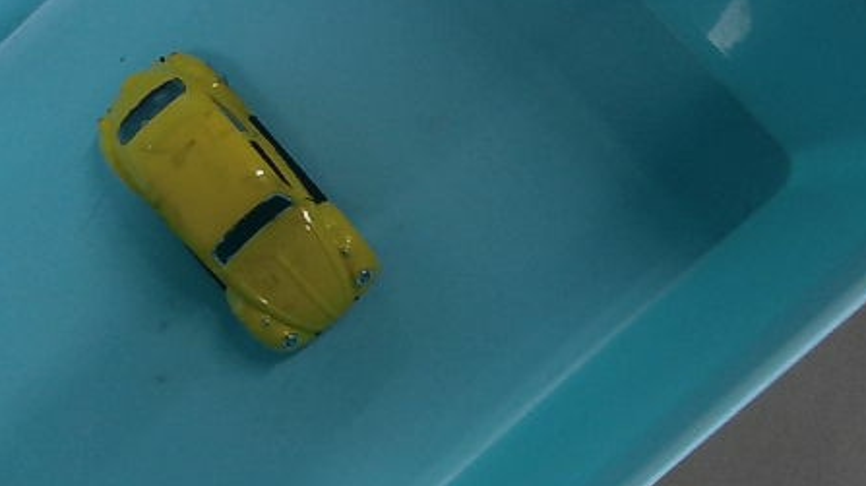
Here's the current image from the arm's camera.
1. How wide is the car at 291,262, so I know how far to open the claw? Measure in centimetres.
4.6
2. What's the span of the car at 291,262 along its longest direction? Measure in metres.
0.108
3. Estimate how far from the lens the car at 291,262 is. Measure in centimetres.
29.2
